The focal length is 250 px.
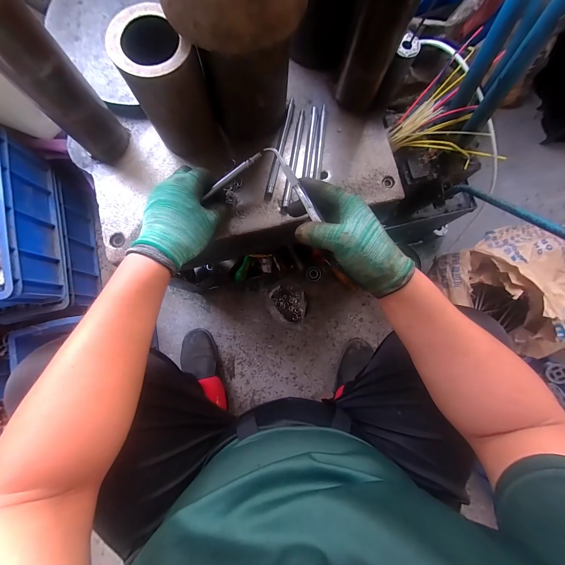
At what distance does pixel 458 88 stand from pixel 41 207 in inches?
36.74

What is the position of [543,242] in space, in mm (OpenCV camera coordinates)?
(686, -105, 667)

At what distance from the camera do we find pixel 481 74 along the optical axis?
390 mm

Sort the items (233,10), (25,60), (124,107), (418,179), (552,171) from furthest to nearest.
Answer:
(552,171)
(418,179)
(124,107)
(25,60)
(233,10)

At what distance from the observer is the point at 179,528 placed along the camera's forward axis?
0.808 feet

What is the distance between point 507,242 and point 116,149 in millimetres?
898

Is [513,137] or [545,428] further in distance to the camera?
[513,137]

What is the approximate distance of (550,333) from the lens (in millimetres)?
604

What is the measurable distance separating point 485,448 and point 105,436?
0.420 meters

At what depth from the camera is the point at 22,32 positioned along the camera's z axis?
22.9cm

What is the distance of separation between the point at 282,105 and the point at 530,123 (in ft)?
3.871

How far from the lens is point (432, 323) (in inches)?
11.22

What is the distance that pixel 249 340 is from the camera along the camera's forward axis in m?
0.792

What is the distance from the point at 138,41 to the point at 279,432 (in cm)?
50.0

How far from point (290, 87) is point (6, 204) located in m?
0.623

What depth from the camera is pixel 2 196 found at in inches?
21.10

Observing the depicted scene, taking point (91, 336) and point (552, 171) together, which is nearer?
point (91, 336)

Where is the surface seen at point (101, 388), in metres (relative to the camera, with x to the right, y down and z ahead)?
(-0.188, 0.111, 0.263)

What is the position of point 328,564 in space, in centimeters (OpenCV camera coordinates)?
(3.7, 22.7, 20.4)

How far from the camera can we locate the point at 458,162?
0.490m

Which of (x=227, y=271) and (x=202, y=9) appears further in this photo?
(x=227, y=271)

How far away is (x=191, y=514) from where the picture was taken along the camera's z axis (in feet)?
0.845

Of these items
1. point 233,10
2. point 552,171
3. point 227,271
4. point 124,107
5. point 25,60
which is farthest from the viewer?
point 552,171
